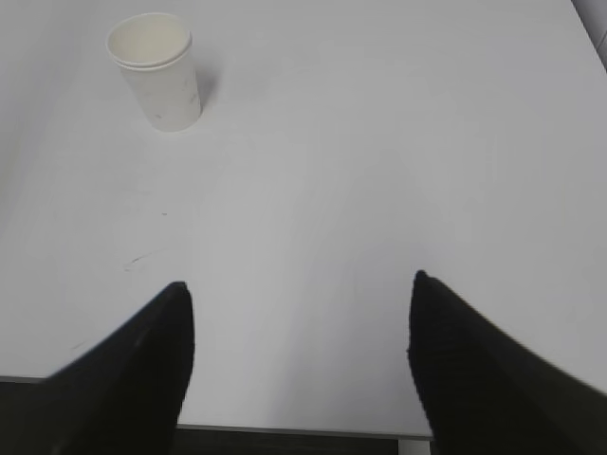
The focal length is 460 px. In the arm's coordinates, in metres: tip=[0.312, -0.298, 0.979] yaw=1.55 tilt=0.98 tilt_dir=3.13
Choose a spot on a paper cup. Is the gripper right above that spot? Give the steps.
Paper cup: pixel (158, 71)
Going straight down, the gripper lands at: (302, 423)
Offset right in the picture ≈ -0.118 m
Offset up in the picture ≈ 0.266 m
Picture right, in the arm's axes = (cos(yaw), sin(yaw)) = (cos(1.55), sin(1.55)) = (0.021, 1.000)
Picture up, in the arm's axes = (-sin(yaw), cos(yaw)) = (-1.000, 0.021)
Move = offset right × picture right + offset up × picture up = -0.118 × (0.021, 1.000) + 0.266 × (-1.000, 0.021) = (-0.268, -0.112) m
Target = tip + move = (0.312, -0.298) + (-0.268, -0.112) = (0.044, -0.410) m
Distance to move = √((-0.268)² + (-0.112)²) = 0.290 m
Lined up (within 0.02 m)? 0.290 ≥ 0.02, so no
